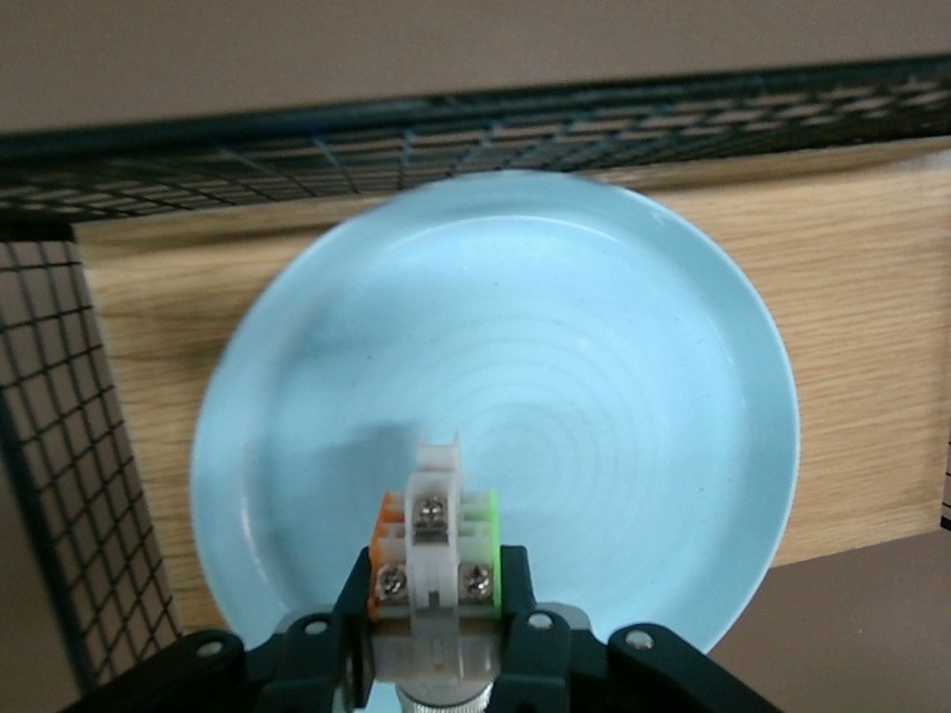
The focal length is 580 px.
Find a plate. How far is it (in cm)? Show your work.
Location: (595, 386)
Opposite edges: (202, 405), (798, 415)
Span in the image = √((798 − 202)² + (415 − 405)²) = 596 px
Physical span ≈ 18.3 cm
Distance from the camera = focal length × physical span ÷ span in the image = 580 × 18.3 ÷ 596 = 17.8 cm
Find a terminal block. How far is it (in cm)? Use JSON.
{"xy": [436, 542], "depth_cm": 12.7}
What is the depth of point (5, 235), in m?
0.137
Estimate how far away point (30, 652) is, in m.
0.341
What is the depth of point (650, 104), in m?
0.085
